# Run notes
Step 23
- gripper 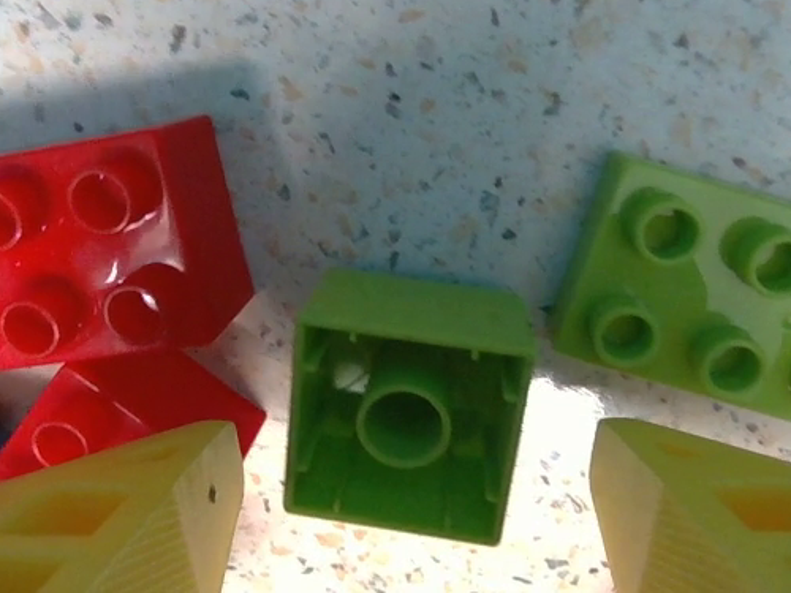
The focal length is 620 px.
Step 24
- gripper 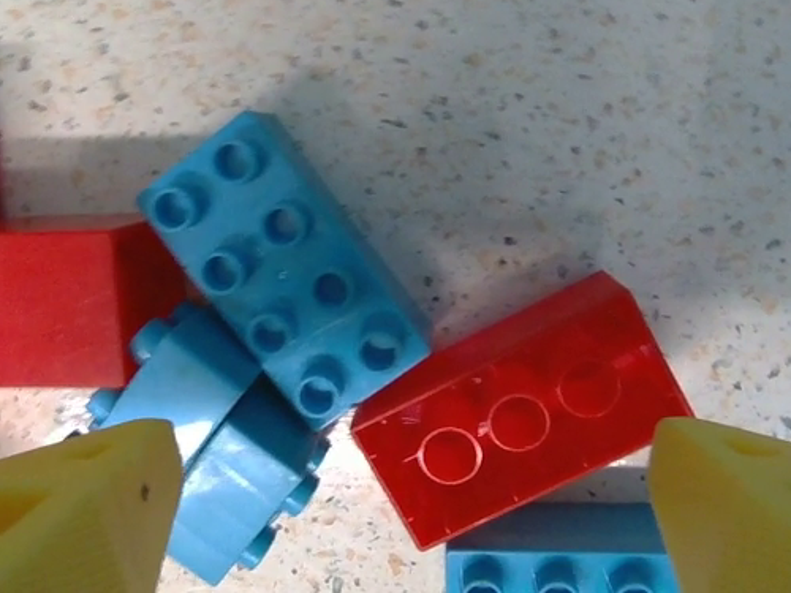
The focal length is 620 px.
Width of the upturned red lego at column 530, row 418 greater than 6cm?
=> No.
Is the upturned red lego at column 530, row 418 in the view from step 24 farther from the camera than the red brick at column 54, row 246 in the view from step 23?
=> Yes.
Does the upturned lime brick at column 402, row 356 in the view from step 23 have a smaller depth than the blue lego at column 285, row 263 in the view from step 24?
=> Yes.
